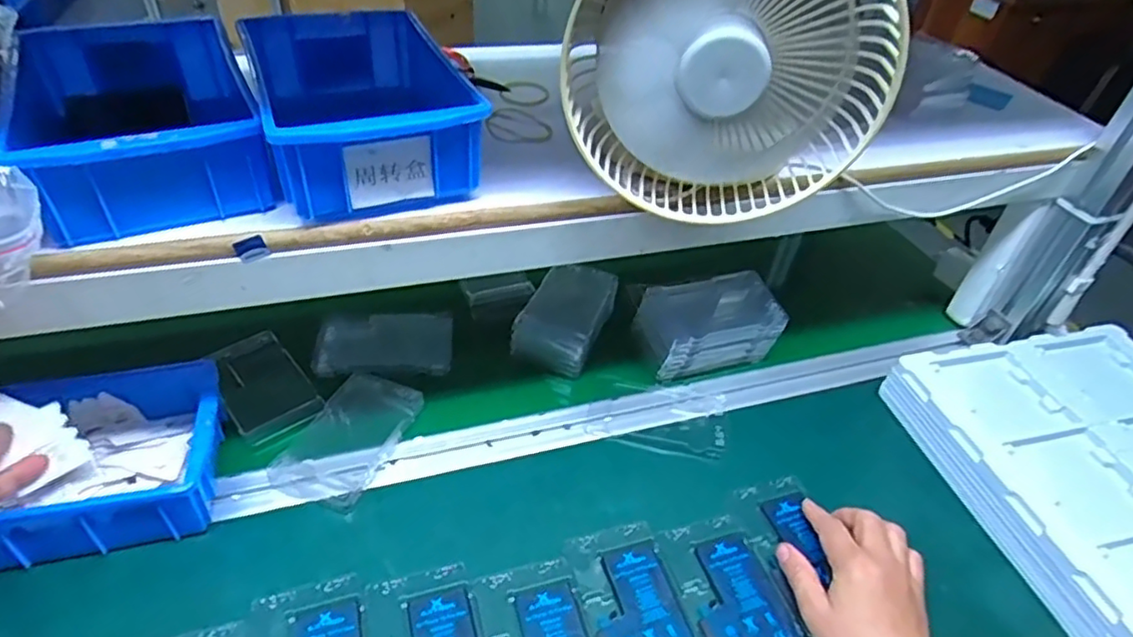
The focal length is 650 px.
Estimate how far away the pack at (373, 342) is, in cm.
64.9
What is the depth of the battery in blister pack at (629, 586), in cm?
47.9
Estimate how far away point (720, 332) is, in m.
0.627
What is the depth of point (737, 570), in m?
0.484
